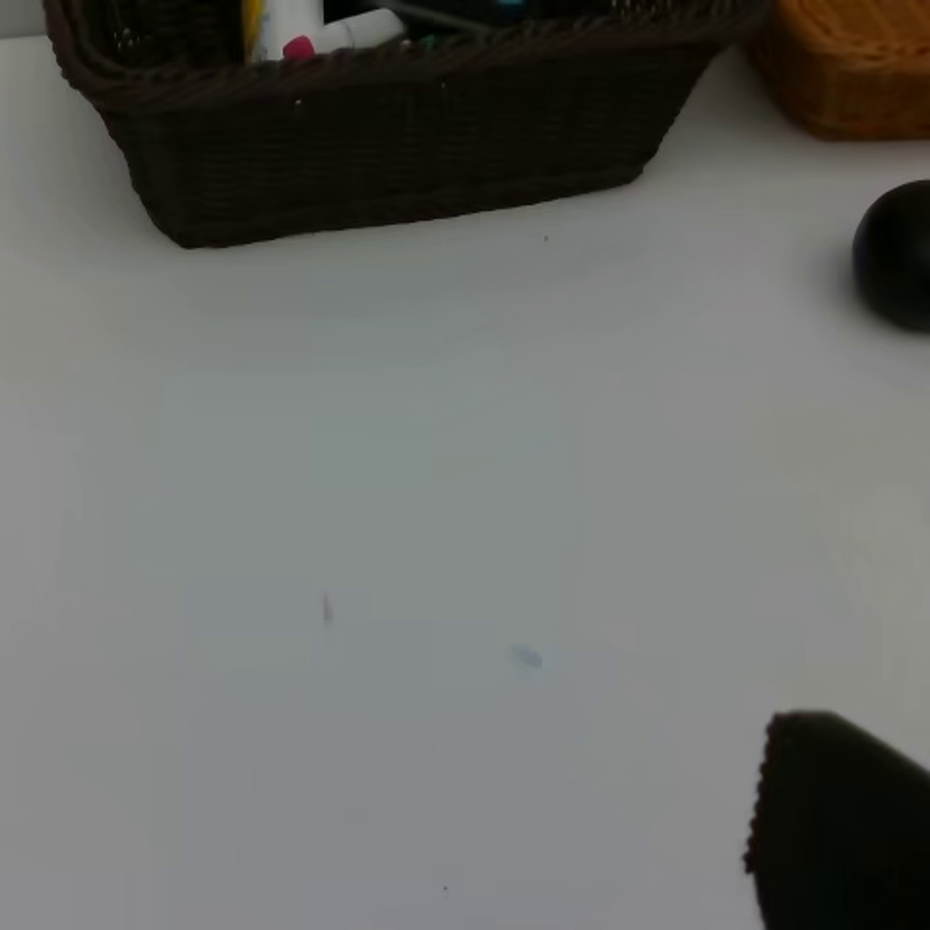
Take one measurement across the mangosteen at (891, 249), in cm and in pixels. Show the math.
Actual span ≈ 5.6 cm
Edges: (891, 190), (891, 322)
Span in pixels = 322 − 190 = 132 px
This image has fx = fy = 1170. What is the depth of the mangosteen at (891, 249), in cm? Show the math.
Distance from the camera = focal length × actual span / span in pixels = 1170 × 5.6 / 132 = 49.6 cm
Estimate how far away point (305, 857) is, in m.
0.37
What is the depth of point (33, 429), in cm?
47.5
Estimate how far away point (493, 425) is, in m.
0.48
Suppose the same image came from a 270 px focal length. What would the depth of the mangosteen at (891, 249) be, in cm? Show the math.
Distance from the camera = focal length × actual span / span in pixels = 270 × 5.6 / 132 = 11.5 cm
